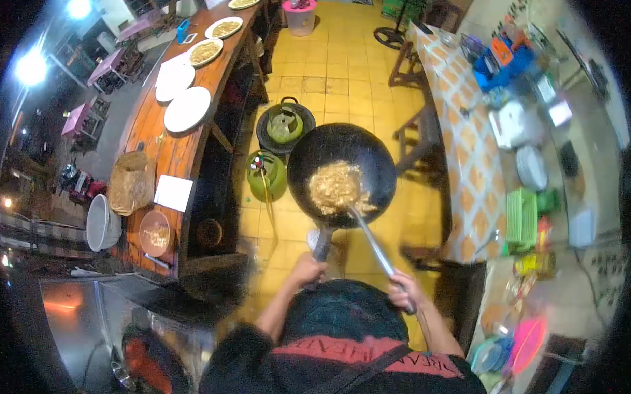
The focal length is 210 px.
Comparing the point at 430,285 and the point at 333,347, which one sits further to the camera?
the point at 430,285

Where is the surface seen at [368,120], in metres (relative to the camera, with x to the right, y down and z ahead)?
(0.406, -0.580, 1.484)

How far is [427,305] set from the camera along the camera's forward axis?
385 mm

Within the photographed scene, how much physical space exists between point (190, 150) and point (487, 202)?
1.182 meters

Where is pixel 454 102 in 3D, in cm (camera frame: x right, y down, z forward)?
(66.1, -45.1, 76.4)

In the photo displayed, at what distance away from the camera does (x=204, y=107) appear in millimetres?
659

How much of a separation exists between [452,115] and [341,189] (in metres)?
0.657

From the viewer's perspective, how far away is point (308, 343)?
0.833ft

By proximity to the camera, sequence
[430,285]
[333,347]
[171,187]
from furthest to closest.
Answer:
[430,285] > [171,187] > [333,347]

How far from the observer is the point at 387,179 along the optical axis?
65.7 centimetres

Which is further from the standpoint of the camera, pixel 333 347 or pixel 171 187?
pixel 171 187

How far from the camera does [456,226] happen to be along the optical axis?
71.7 cm

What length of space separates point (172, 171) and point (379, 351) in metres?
0.786

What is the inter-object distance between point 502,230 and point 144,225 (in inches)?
54.71

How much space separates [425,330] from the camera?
36.6 centimetres

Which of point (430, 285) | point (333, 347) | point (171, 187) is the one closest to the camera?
point (333, 347)

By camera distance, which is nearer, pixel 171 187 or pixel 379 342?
pixel 379 342

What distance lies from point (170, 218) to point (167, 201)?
0.226 ft

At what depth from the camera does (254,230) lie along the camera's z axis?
1331mm

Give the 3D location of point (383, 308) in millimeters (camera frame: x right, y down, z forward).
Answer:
(150, 244, 395)

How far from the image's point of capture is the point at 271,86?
154.1 centimetres

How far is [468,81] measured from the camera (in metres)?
0.770

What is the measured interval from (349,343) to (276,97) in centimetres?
166.2
